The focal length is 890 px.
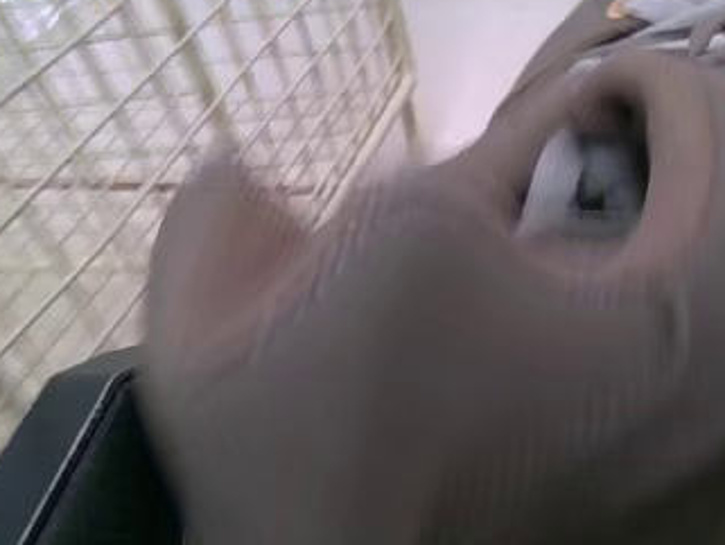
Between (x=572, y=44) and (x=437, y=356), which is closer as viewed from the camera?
(x=437, y=356)

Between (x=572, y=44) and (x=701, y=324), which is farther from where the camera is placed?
(x=572, y=44)

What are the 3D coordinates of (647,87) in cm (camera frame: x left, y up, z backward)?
(-3.0, 2.0, -9.4)

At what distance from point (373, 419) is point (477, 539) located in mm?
14

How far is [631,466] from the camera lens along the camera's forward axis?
0.075 meters

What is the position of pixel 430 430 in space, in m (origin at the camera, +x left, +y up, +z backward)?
(-0.005, -0.012, -0.064)

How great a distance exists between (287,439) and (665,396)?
0.110 feet

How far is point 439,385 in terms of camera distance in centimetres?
6.4

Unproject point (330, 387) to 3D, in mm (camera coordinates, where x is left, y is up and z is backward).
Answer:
(2, -8, -64)

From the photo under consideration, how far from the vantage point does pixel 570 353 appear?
69 millimetres

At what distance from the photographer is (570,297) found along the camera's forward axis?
0.070 m

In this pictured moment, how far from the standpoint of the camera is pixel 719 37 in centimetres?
12.8

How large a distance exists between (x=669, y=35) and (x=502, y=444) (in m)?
0.092

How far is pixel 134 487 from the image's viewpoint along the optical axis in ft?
0.236

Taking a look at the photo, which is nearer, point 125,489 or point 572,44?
point 125,489

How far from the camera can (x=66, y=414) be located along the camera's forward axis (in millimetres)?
72

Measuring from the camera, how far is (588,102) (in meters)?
0.097

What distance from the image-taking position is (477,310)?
0.065 meters
